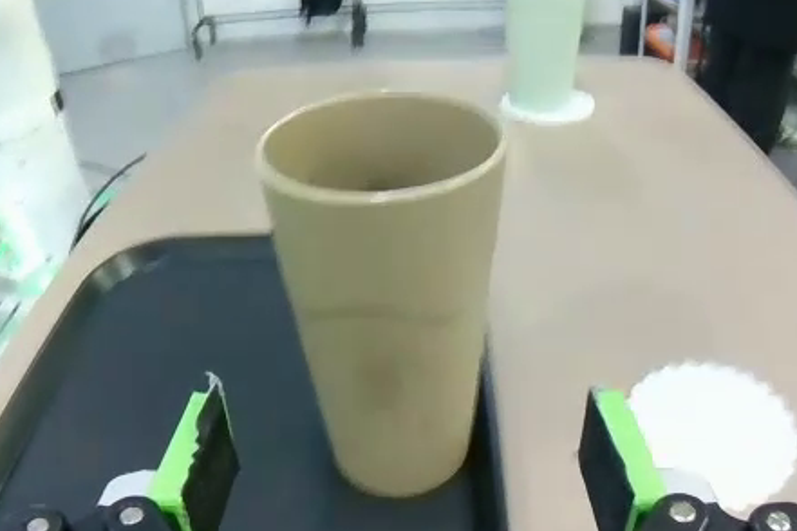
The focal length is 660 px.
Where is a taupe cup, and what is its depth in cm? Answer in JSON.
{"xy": [385, 288], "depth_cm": 20.3}
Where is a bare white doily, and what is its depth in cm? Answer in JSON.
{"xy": [714, 428], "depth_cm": 29.6}
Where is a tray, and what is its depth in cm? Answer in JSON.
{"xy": [123, 391], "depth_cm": 33.3}
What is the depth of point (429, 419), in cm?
24.7
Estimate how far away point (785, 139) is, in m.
2.52
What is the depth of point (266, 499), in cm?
27.5
